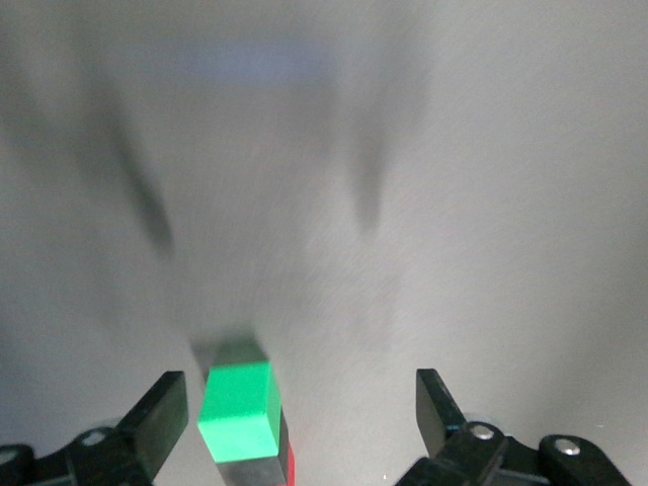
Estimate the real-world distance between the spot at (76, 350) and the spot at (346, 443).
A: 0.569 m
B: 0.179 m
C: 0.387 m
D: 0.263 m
B

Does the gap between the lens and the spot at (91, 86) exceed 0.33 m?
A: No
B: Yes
A

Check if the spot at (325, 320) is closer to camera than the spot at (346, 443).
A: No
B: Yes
B

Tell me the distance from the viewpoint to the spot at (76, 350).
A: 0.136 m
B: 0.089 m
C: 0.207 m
C

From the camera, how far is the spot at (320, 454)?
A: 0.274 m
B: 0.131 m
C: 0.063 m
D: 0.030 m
A

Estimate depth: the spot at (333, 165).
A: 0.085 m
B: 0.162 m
B

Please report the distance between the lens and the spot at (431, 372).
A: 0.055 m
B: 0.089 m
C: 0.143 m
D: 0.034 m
C

